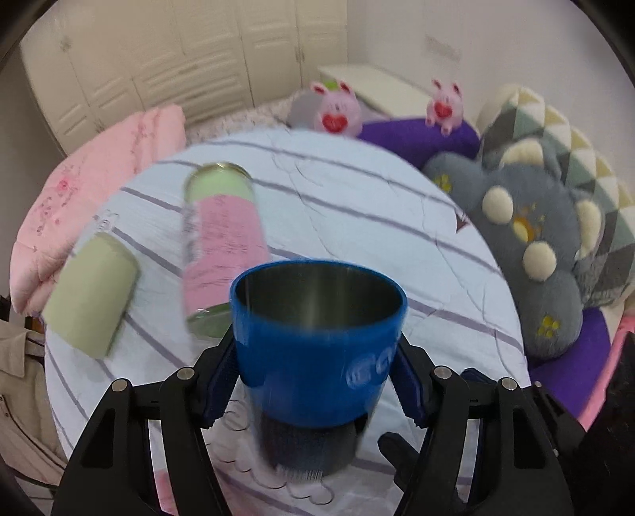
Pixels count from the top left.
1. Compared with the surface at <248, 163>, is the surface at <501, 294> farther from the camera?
no
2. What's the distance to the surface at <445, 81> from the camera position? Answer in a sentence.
From where the picture was taken, the surface at <445, 81> is about 80.7 cm away.
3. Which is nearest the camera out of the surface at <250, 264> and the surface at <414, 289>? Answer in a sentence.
In the depth comparison of the surface at <250, 264> and the surface at <414, 289>, the closer one is the surface at <250, 264>.
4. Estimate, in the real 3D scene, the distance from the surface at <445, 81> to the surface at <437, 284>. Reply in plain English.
Straight-line distance, the surface at <445, 81> to the surface at <437, 284>: 120.6 cm.
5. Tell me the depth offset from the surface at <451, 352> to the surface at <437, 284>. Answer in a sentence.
The additional distance from the camera to the surface at <437, 284>, beyond the surface at <451, 352>, is 3.0 cm.
